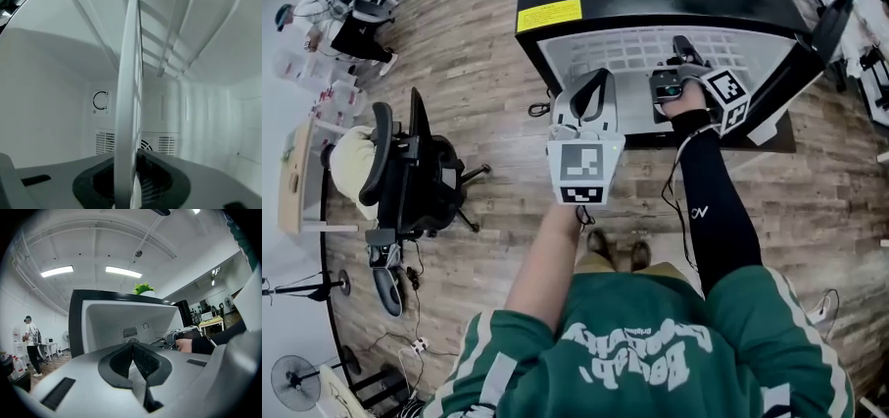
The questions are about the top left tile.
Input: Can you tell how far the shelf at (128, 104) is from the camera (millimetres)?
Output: about 56 millimeters
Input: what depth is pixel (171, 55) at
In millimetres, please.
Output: about 125 millimeters
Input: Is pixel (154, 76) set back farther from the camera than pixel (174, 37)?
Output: yes
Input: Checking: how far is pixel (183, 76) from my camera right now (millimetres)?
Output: about 175 millimeters
